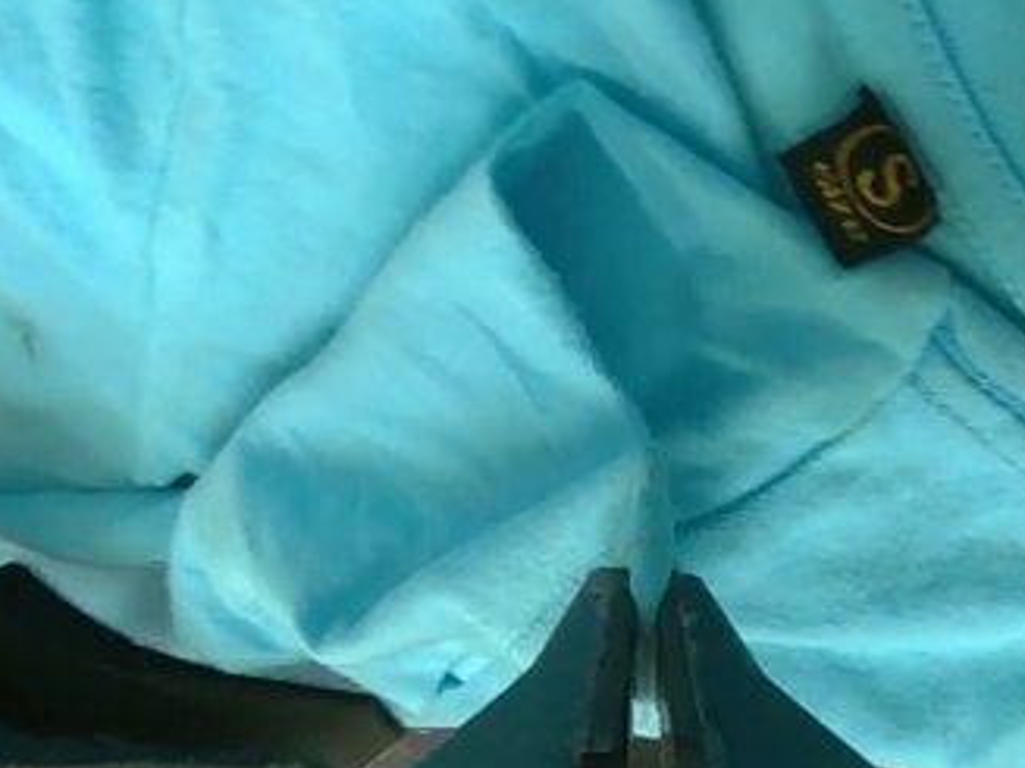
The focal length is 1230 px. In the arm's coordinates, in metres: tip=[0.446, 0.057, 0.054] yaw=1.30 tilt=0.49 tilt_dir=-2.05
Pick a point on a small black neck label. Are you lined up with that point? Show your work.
Small black neck label: at (857, 177)
Going straight down, the gripper lands at: (751, 437)
Error right in the picture ≈ 0.011 m
Error up in the picture ≈ 0.043 m
Picture right, in the arm's axes = (cos(yaw), sin(yaw)) = (cos(1.30), sin(1.30)) = (0.267, 0.964)
Picture up, in the arm's axes = (-sin(yaw), cos(yaw)) = (-0.964, 0.267)
Move = error right · picture right + error up · picture up = 0.011 · (0.267, 0.964) + 0.043 · (-0.964, 0.267) = (-0.039, 0.022) m
Target = tip + move = (0.446, 0.057) + (-0.039, 0.022) = (0.407, 0.079) m
Distance to move = √((-0.039)² + 0.022²) = 0.045 m
Lined up (within 0.02 m)? 0.045 ≥ 0.02, so no
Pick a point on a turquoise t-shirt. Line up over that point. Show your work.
Turquoise t-shirt: at (280, 239)
Going straight down, the gripper lands at: (751, 437)
Error right in the picture ≈ -0.082 m
Error up in the picture ≈ 0.006 m
Picture right, in the arm's axes = (cos(yaw), sin(yaw)) = (cos(1.30), sin(1.30)) = (0.267, 0.964)
Picture up, in the arm's axes = (-sin(yaw), cos(yaw)) = (-0.964, 0.267)
Move = error right · picture right + error up · picture up = -0.082 · (0.267, 0.964) + 0.006 · (-0.964, 0.267) = (-0.028, -0.077) m
Target = tip + move = (0.446, 0.057) + (-0.028, -0.077) = (0.418, -0.020) m
Distance to move = √((-0.028)² + (-0.077)²) = 0.082 m
Already lined up (within 0.02 m)? 0.082 ≥ 0.02, so no
